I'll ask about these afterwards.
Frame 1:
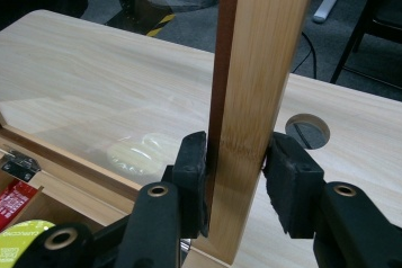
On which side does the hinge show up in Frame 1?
left
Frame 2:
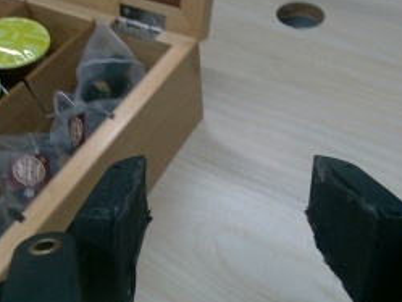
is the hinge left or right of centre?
left
